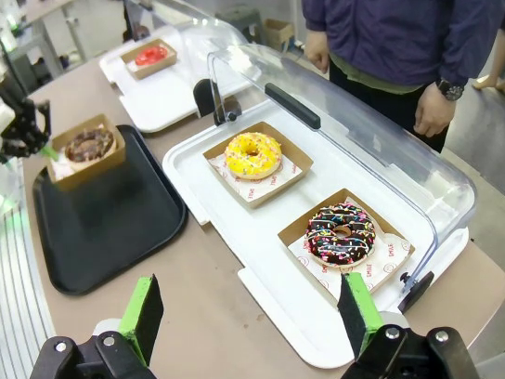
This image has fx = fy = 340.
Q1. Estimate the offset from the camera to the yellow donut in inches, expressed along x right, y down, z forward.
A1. (-0.8, -1.7, 23.1)

